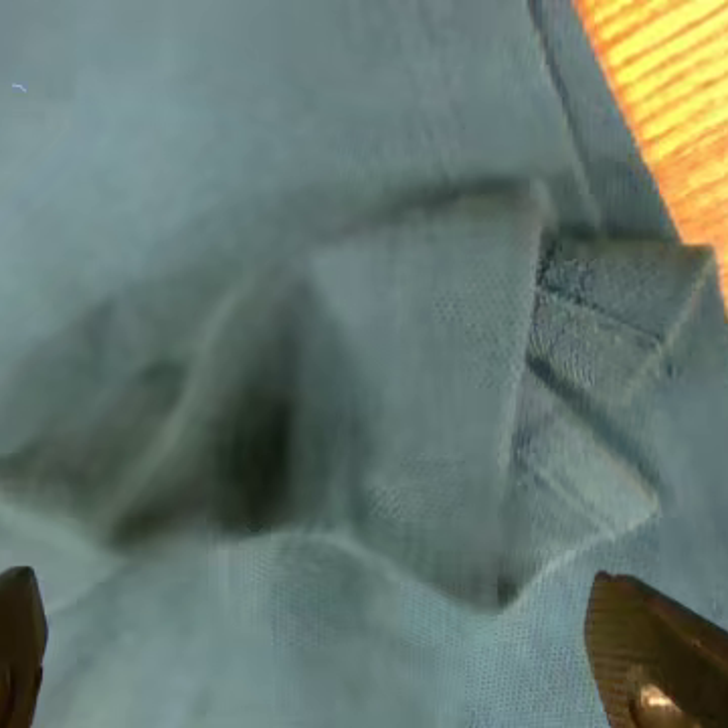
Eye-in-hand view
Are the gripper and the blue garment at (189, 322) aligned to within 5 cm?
yes
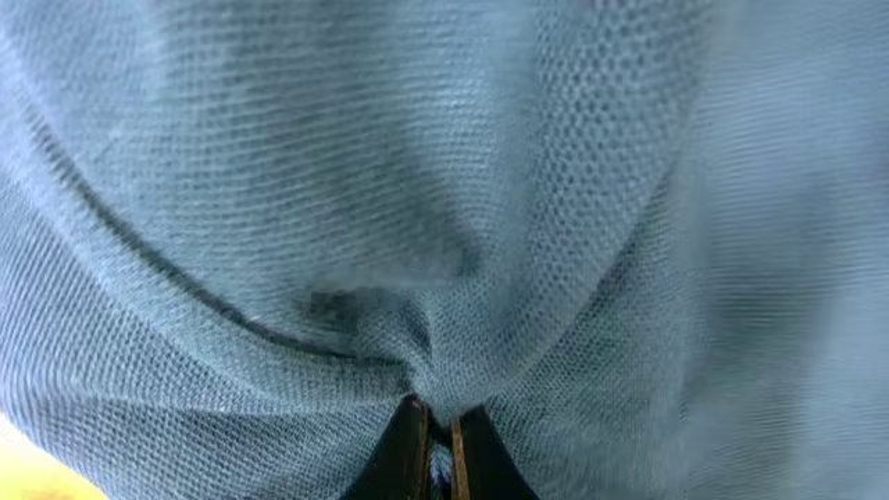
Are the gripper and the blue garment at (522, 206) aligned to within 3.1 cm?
no
